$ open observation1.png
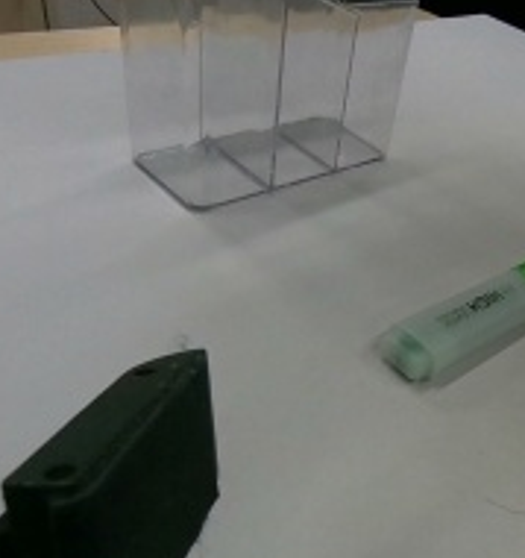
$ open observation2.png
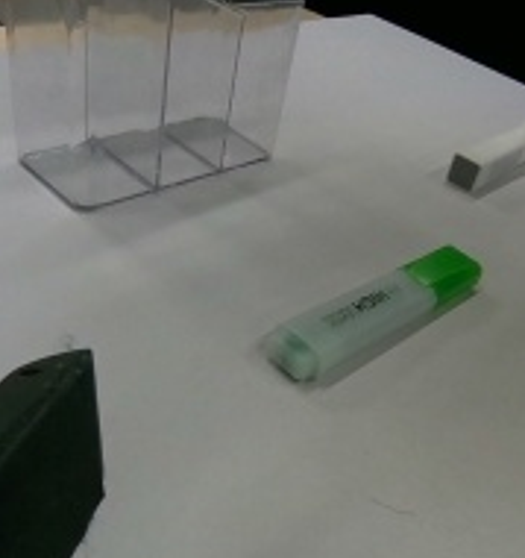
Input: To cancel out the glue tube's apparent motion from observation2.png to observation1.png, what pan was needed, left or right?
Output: right
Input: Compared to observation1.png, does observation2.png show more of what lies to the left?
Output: no
